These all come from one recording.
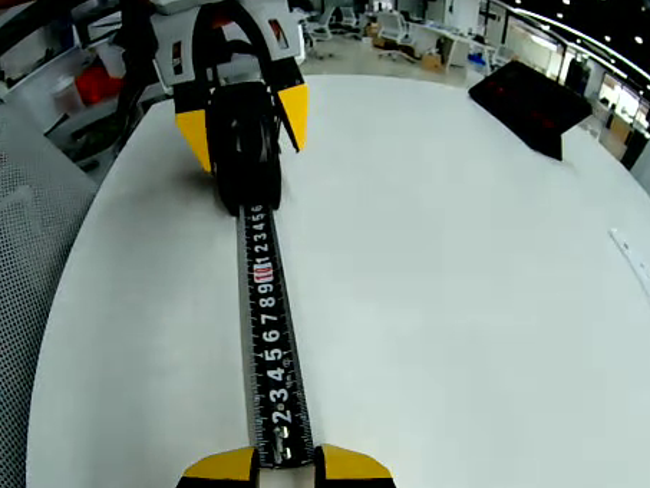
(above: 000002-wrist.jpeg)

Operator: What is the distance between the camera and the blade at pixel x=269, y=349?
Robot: approx. 13.6 centimetres
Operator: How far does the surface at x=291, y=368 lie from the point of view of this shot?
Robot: approx. 13.0 centimetres
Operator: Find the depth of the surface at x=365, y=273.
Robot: approx. 18.7 centimetres
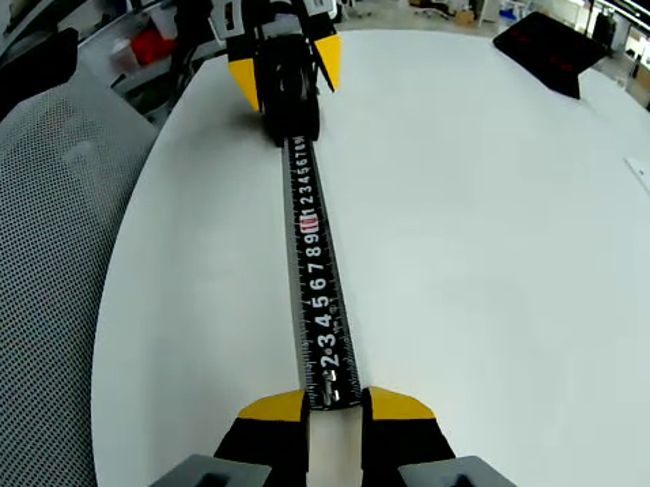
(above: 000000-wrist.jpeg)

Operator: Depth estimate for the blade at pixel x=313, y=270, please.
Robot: approx. 15.5 centimetres
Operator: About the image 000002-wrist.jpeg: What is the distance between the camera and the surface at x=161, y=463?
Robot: approx. 10.0 centimetres
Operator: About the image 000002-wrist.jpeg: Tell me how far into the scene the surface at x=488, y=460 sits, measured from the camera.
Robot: approx. 10.8 centimetres
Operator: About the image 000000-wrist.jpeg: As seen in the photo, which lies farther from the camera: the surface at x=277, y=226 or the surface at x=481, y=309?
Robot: the surface at x=277, y=226
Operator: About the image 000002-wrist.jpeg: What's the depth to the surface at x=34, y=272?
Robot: approx. 17.2 centimetres
